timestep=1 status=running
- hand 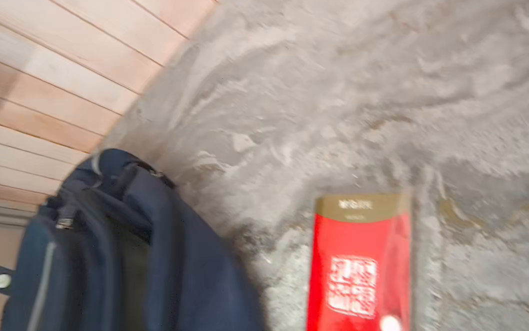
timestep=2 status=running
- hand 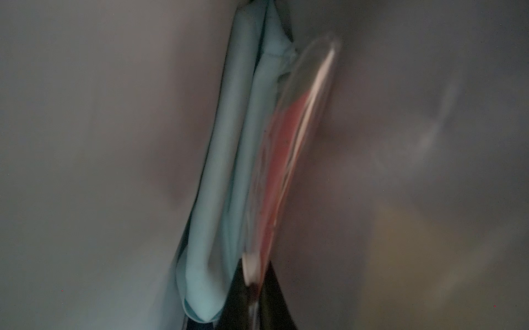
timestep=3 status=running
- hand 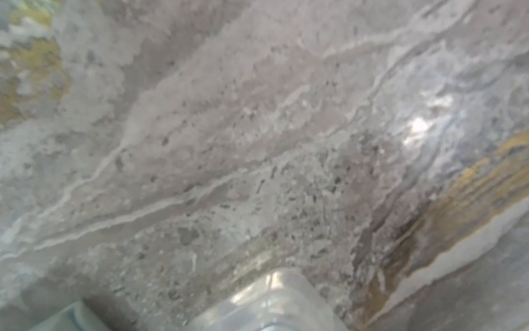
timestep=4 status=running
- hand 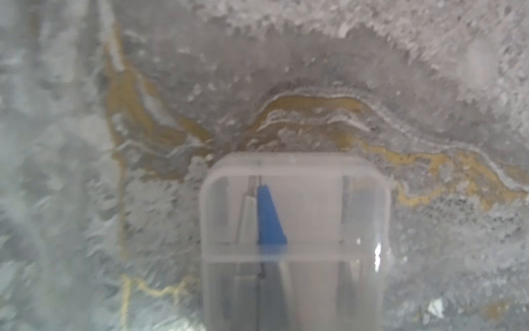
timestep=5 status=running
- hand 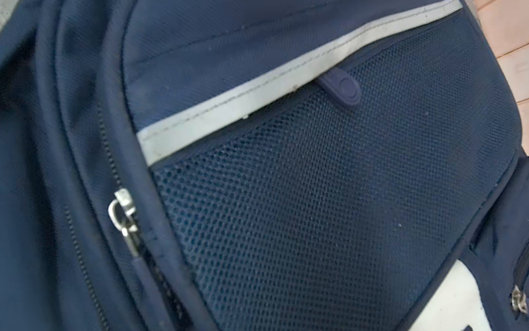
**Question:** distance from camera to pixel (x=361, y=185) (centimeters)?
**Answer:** around 13.8 cm

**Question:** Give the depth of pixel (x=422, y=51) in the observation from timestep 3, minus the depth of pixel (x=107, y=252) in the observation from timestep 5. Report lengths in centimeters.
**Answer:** -4.2 cm

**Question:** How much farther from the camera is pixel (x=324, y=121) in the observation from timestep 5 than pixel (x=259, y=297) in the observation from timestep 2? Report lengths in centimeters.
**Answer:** 6.3 cm

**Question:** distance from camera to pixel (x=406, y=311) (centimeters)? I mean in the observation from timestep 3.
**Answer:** around 8.8 cm

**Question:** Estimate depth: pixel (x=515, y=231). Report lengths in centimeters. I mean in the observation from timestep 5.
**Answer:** around 19.5 cm

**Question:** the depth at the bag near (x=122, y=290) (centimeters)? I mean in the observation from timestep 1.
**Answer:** around 26.2 cm

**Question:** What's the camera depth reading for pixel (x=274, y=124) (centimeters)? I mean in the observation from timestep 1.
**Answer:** around 33.8 cm

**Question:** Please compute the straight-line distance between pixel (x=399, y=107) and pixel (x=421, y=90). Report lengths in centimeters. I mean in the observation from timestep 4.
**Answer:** around 0.8 cm

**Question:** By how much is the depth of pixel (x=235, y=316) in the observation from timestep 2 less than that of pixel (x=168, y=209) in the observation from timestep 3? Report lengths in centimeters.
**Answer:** 2.6 cm

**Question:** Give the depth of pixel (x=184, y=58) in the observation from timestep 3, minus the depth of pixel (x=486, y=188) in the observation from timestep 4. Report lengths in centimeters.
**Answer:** -2.5 cm

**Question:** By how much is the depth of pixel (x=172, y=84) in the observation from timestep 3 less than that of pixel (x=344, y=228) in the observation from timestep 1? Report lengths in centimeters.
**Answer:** 17.3 cm

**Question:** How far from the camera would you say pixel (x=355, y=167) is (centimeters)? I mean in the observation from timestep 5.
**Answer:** around 13.8 cm

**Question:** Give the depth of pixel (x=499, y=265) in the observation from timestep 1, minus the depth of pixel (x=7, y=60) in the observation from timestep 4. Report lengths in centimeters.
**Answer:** 9.2 cm

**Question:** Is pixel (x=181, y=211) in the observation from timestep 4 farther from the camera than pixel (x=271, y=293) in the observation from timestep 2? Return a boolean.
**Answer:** true

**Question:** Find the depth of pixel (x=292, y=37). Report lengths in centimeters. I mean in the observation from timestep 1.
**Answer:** around 35.0 cm

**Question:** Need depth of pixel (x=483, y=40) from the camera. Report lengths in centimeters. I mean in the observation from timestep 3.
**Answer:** around 6.3 cm

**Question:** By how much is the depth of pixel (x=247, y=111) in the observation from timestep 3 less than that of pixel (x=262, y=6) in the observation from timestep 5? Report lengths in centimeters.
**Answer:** 5.5 cm

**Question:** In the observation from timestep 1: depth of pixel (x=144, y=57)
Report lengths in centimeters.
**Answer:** around 57.8 cm

